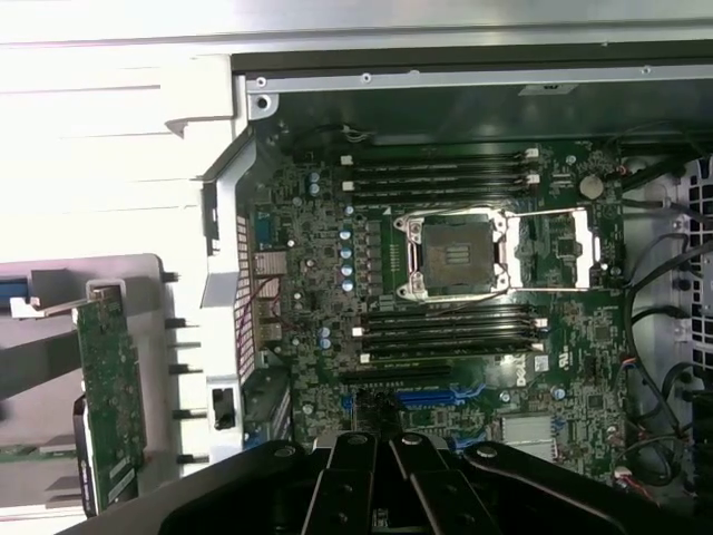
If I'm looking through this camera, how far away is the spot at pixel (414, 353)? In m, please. 0.358 m
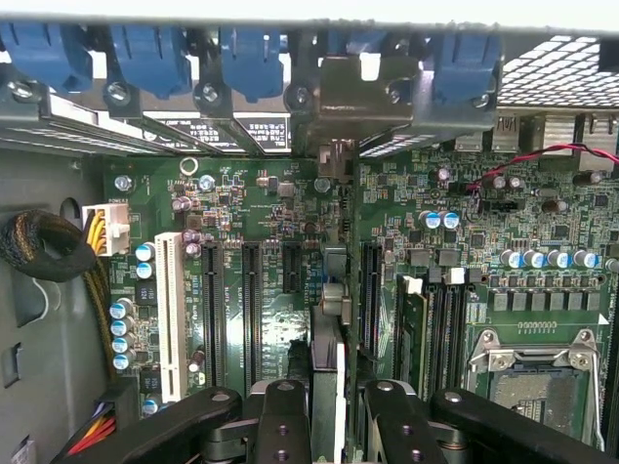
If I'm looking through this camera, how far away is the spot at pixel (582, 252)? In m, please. 0.203 m
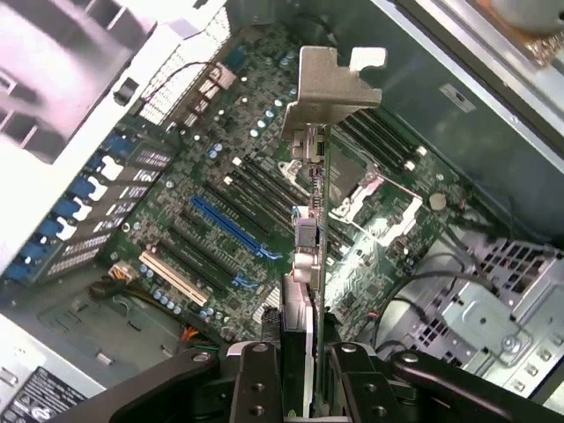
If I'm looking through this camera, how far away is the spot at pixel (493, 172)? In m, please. 0.327 m
